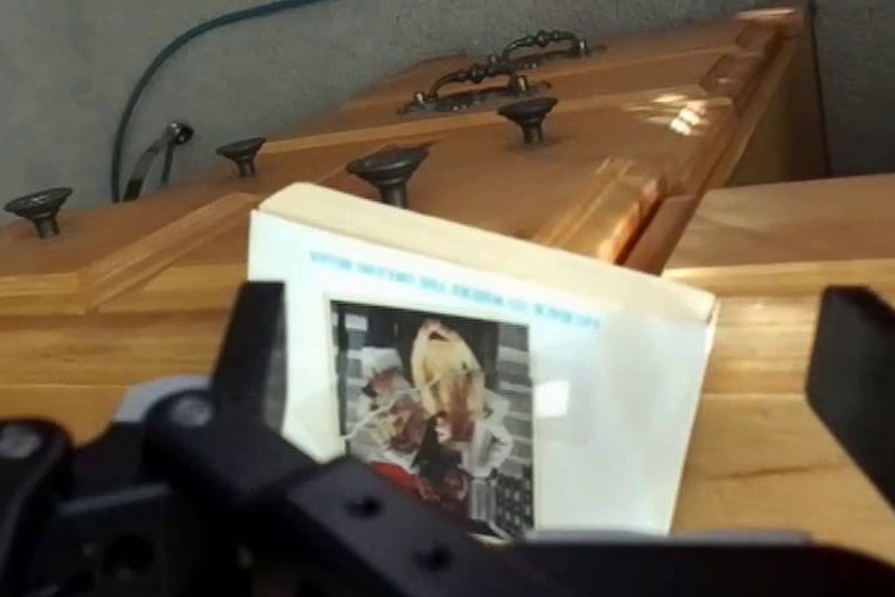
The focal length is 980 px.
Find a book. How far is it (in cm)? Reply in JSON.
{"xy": [614, 395], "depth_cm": 20.2}
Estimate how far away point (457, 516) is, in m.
0.229
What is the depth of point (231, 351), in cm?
13.2
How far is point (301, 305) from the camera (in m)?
0.229
